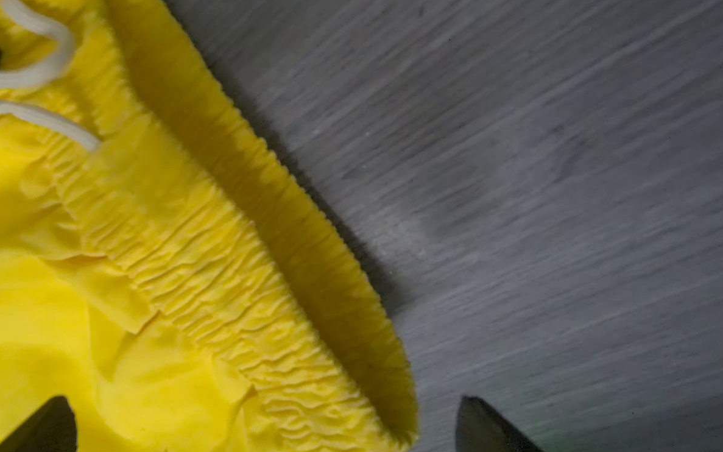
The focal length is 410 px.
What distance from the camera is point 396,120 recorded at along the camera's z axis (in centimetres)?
12.6

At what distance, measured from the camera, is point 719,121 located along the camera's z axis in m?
0.124

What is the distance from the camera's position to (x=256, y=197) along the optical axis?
5.07 inches

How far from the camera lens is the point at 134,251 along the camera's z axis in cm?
11.6

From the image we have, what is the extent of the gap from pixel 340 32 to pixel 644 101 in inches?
3.13

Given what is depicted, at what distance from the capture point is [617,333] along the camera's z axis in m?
0.153

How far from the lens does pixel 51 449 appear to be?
7.5cm

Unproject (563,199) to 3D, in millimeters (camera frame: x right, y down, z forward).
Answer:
(56, -8, 134)

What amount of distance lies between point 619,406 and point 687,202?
0.226 ft

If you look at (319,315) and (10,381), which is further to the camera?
(10,381)

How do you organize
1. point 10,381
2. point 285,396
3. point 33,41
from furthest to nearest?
point 10,381 > point 285,396 > point 33,41

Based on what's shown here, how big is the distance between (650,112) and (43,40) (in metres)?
0.166

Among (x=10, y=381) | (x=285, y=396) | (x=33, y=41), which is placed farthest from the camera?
(x=10, y=381)

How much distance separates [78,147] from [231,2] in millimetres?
61

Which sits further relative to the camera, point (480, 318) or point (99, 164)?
point (480, 318)

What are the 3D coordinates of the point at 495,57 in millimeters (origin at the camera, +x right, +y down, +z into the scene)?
(35, -43, 118)

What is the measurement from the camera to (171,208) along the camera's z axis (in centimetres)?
11.1

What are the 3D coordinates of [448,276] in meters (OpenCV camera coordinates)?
(0.027, 0.015, 0.148)

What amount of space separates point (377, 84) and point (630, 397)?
0.126 meters

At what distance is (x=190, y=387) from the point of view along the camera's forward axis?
15.4cm

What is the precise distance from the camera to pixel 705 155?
5.01 inches

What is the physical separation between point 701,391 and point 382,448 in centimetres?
10.0
